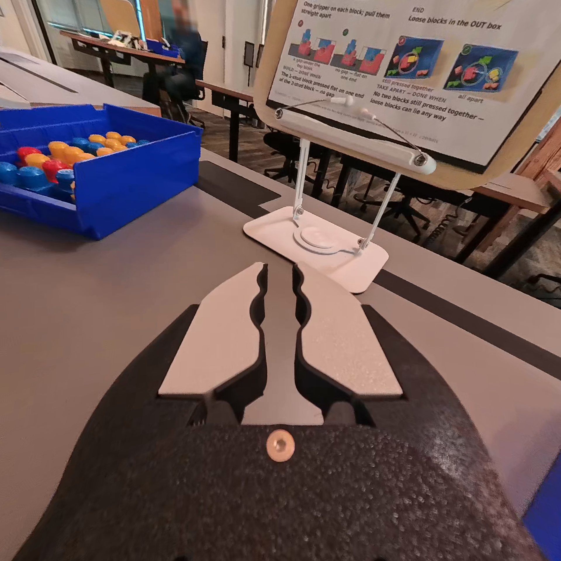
Prompt: between pixel (504, 388) and pixel (76, 43) which is further from camera
Answer in a sentence.
Response: Pixel (76, 43) sits farther back.

Prompt: Which sits closer to the camera, pixel (218, 350) or pixel (292, 147), in this frame? Tell me briefly.
Response: Pixel (218, 350), by the look of it.

Prompt: How far is pixel (495, 304) from where the picture was taken? Answer in a sentence.
Response: It's 14 in away.

Prompt: What's the z-distance of pixel (459, 365) from the camera? Tell me briefly.
Response: About 10 in from the camera.

Prompt: Please compute the straight-line distance between pixel (459, 365) and pixel (76, 43). Tell me briefly.
Response: 169 in or so.

